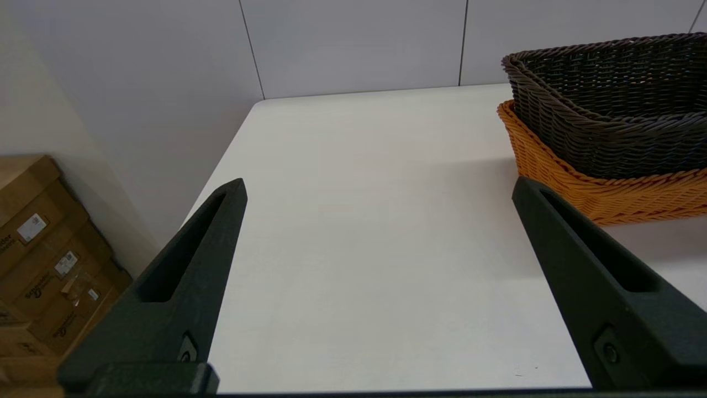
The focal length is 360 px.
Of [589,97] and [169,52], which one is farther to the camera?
[169,52]

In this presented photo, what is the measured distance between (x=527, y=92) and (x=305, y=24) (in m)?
0.415

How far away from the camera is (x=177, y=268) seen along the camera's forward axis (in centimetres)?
8.7

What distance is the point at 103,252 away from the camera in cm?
106.0

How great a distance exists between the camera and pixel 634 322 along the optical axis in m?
0.069

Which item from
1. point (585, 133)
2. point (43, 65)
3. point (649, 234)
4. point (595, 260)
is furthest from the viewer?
point (43, 65)

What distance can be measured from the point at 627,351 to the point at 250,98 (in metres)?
0.739

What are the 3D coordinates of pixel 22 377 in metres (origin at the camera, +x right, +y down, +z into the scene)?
(-0.964, 0.498, 1.017)

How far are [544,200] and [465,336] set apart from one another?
0.233m

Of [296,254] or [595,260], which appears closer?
[595,260]

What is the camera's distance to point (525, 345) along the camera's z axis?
11.61 inches

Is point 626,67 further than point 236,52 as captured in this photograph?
No

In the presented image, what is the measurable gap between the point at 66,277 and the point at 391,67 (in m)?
0.998

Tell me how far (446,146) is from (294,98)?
0.332 meters

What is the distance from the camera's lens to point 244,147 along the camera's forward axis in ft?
1.874

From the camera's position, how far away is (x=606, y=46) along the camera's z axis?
0.422 metres

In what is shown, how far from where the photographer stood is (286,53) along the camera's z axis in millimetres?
655

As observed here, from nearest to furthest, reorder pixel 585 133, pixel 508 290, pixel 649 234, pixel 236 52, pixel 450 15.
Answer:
pixel 585 133
pixel 508 290
pixel 649 234
pixel 450 15
pixel 236 52

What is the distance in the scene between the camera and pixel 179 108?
735 mm

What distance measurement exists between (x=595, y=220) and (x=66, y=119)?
1013 mm

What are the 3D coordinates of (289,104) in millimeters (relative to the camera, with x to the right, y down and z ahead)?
(-134, -191, 685)

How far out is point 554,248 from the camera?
0.098m

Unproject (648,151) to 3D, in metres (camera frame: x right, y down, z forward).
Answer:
(0.253, -0.045, 0.308)
